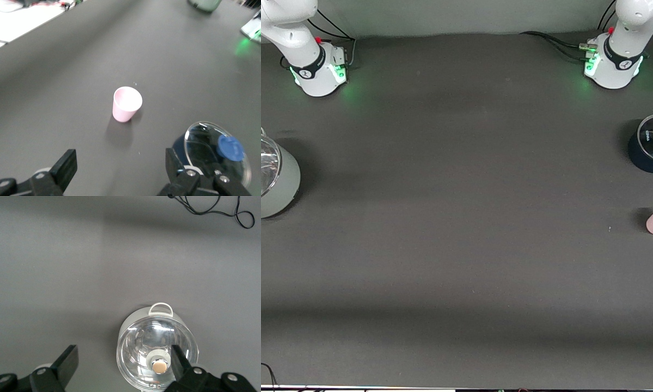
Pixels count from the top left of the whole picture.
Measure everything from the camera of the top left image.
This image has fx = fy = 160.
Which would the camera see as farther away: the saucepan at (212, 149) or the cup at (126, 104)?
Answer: the cup
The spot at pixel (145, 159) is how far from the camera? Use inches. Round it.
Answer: 16 in
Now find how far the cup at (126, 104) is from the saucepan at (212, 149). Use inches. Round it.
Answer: 10 in
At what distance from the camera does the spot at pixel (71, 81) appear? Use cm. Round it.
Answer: 49 cm
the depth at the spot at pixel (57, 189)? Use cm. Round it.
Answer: 9 cm
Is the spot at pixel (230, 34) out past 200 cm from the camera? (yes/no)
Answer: no
